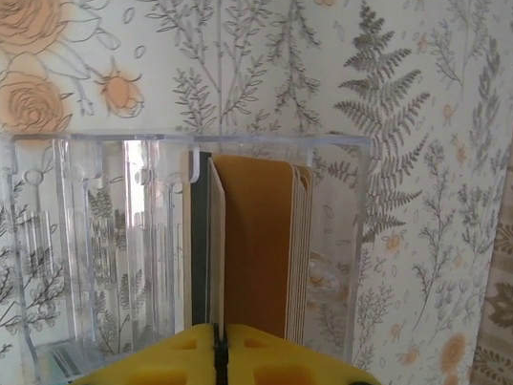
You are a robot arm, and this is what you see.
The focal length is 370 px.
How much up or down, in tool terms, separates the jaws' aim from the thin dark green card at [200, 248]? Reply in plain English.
6 millimeters up.

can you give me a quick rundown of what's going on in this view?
a clear plastic holder with slots sits on a surface covered in a botanical print of flowers, ferns and leafy stems. a few thin, flat card-like items stand in it, including brown and dark green ones. the yellow gripper is at the bottom edge of the view, right in front of the holder.

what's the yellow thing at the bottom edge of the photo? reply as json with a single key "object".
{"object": "gripper"}

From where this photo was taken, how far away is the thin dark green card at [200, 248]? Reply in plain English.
Its depth is about 122 millimeters.

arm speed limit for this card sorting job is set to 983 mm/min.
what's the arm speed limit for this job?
983 mm/min

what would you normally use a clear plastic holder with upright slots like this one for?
it's normally used to keep flat things like cards sorted and standing upright.

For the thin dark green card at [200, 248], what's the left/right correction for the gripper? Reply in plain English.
6 millimeters left, roughly.

